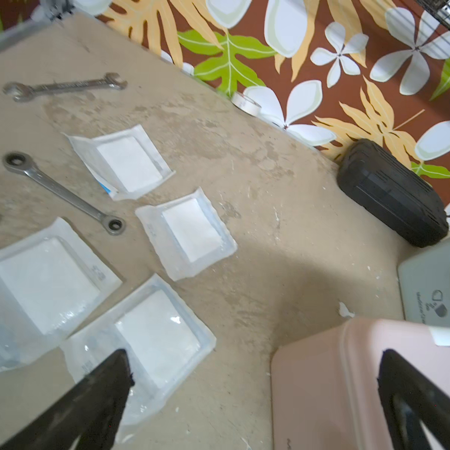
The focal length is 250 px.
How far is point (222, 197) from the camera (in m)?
0.39
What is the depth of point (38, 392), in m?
0.20
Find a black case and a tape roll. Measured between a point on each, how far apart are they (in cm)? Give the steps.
Black case: at (392, 198), depth ≈ 49.7 cm
Tape roll: at (245, 103), depth ≈ 50.2 cm
Difference in the image plane ≈ 33.9 cm
Depth difference = 50.2 − 49.7 = 0.5 cm
Straight-line distance = √(difference in the image plane² + depth difference²) = √(33.9² + 0.5²) = 33.9 cm
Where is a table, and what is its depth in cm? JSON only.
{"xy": [286, 242], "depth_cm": 39.7}
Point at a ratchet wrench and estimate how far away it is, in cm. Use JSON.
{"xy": [64, 193], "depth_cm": 28.1}
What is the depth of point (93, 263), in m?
0.26
